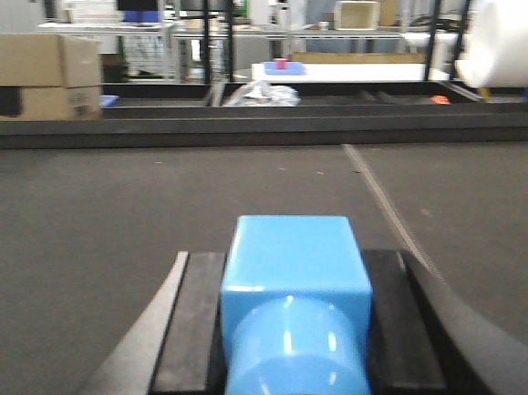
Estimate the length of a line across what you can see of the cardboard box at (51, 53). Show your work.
Real size ≈ 12.0 cm
Edge pixels: (51, 35), (51, 86)
Apparent size = 86 - 35 = 51 px
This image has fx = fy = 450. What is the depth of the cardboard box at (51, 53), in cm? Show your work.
Distance = focal length * real size / apparent size = 450 * 12.0 / 51 = 105.9 cm
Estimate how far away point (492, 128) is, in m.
1.219
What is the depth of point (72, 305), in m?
0.595
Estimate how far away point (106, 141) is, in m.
1.120
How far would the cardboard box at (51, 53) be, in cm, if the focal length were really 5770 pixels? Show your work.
Distance = focal length * real size / apparent size = 5770 * 12.0 / 51 = 1357.6 cm
